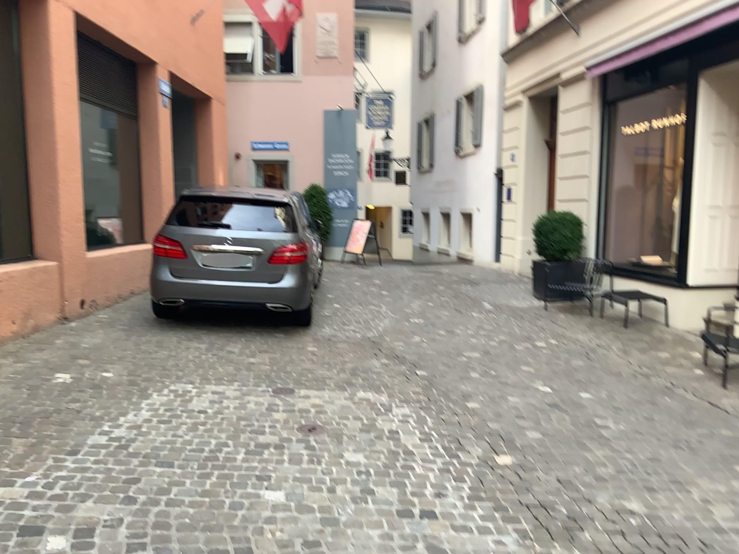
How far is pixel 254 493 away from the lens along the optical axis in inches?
120

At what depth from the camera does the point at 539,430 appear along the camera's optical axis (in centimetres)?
432

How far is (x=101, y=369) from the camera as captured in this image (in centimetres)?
484

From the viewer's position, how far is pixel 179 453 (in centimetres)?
344

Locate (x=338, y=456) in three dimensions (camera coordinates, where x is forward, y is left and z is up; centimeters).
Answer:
(361, 15, -105)

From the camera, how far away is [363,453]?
12.1 ft

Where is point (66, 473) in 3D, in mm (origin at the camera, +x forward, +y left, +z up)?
(3061, 1483, -979)

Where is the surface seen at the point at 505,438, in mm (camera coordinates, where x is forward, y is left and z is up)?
(4113, -952, -1083)

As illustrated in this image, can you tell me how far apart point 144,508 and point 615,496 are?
249cm

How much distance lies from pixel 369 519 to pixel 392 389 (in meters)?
2.06

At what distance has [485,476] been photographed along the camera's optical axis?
3521 mm

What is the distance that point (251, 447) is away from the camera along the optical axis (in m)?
3.61

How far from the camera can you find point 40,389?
425cm

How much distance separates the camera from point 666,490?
3.54 meters
